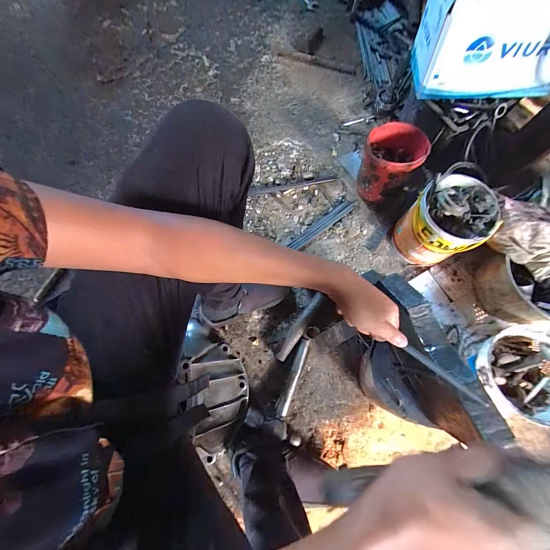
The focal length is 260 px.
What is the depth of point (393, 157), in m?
0.69
